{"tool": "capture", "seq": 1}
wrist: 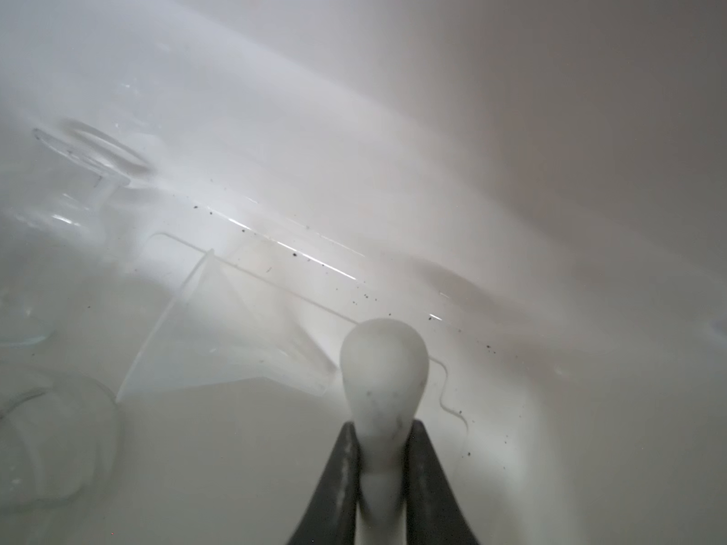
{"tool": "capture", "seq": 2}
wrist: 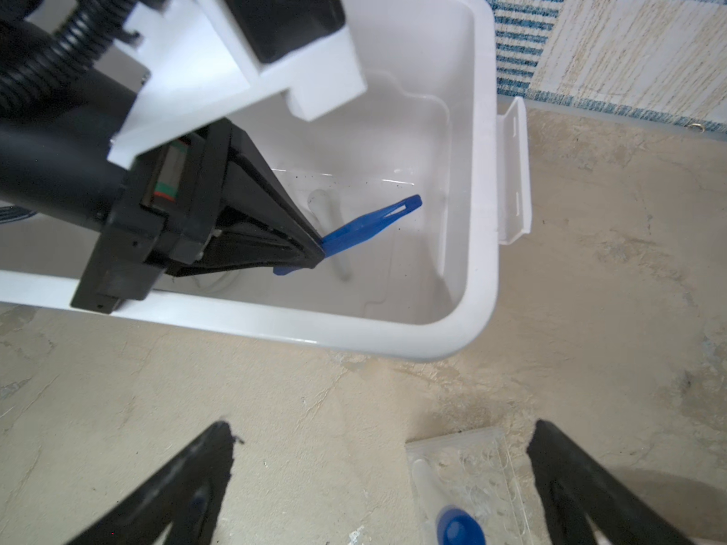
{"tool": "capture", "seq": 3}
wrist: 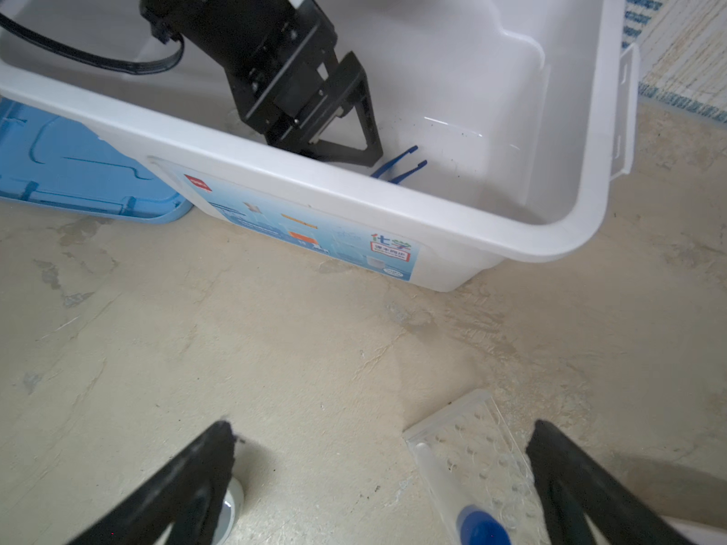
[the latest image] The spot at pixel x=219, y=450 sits 0.091 metres from the camera.
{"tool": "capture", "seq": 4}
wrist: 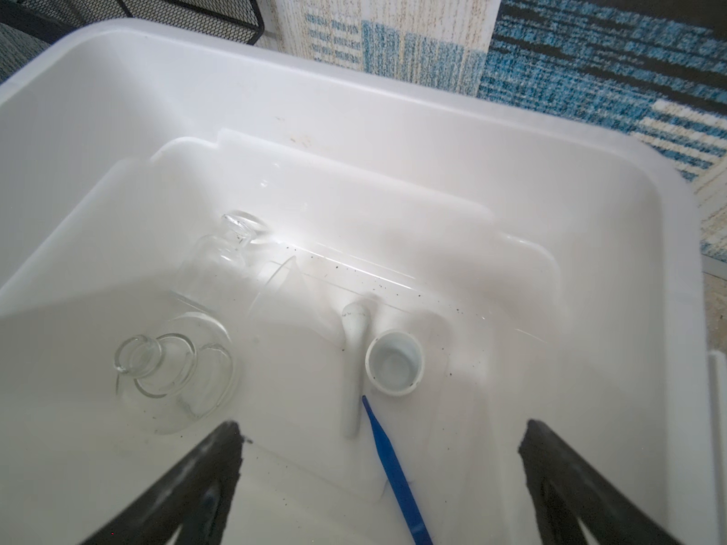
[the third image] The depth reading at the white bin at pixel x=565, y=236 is 0.125 metres.
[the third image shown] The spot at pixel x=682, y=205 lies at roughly 0.311 metres from the camera.
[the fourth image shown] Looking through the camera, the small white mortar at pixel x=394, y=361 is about 0.260 metres away.
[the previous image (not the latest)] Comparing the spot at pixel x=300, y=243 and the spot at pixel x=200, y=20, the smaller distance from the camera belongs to the spot at pixel x=200, y=20.
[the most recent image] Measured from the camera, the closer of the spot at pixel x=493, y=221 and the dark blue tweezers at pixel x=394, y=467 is the spot at pixel x=493, y=221.
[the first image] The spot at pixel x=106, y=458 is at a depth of 0.155 metres.
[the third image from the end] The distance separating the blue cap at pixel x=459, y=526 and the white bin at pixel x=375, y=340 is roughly 0.066 metres.
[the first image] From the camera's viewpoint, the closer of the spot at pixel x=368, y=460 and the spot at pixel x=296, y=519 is the spot at pixel x=368, y=460.
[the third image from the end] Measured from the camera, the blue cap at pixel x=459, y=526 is 0.106 metres away.
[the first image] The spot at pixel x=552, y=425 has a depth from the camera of 0.149 metres.
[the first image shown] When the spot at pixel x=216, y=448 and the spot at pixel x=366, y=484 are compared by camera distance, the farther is the spot at pixel x=216, y=448.
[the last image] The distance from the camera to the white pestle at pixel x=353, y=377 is 0.261 metres.
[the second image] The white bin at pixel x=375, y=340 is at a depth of 0.123 metres.
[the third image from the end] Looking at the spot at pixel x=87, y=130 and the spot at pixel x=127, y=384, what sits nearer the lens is the spot at pixel x=87, y=130.
